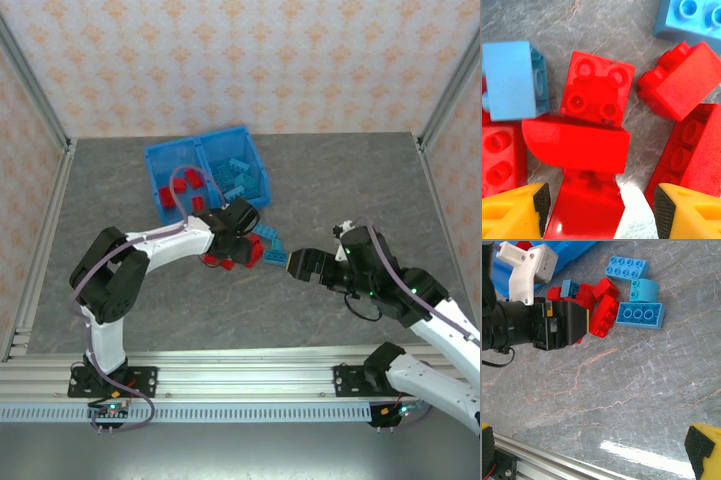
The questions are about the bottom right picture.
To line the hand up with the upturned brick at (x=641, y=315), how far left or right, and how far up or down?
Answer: Right 0.073 m and up 0.008 m.
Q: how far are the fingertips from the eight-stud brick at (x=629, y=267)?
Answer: Approx. 0.276 m.
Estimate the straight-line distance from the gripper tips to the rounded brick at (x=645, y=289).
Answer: Approx. 0.237 m.
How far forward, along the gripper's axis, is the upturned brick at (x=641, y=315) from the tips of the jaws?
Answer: Approx. 0.203 m.
